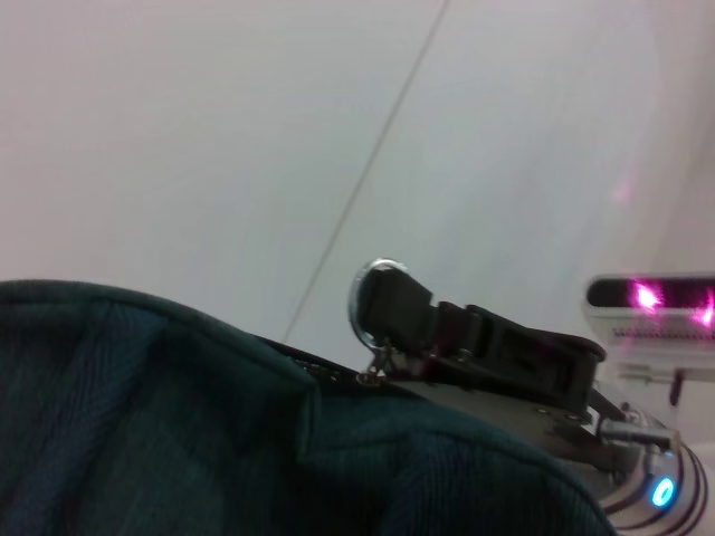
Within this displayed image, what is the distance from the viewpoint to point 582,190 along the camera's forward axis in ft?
3.54

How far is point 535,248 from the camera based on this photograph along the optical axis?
1009mm

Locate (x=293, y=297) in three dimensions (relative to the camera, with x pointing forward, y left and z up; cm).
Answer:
(64.5, 5.4, -2.5)

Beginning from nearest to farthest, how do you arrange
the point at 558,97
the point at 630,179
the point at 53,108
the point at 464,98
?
the point at 53,108 → the point at 464,98 → the point at 558,97 → the point at 630,179

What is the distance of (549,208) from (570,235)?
11.3cm

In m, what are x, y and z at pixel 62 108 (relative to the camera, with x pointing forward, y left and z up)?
(0.436, 0.183, 0.103)

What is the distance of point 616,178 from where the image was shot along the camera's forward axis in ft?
3.84

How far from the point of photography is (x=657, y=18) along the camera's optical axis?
1.12 m

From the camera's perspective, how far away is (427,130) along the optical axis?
2.387 feet

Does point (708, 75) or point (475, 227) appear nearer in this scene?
point (475, 227)

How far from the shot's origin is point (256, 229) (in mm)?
586

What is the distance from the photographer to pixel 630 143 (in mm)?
1176

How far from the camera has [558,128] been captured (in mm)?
955

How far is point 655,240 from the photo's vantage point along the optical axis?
1446mm

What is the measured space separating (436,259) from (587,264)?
481 mm

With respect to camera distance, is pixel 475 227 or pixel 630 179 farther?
pixel 630 179

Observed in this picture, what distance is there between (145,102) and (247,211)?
130 mm

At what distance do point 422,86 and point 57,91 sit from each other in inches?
15.07

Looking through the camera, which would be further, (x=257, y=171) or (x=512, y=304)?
(x=512, y=304)

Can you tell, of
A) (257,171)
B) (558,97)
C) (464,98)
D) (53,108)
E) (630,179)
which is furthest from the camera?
(630,179)

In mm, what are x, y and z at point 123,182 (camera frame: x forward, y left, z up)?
(481, 159, 63)

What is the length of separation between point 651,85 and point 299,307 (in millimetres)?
843

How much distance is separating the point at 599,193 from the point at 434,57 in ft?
1.81
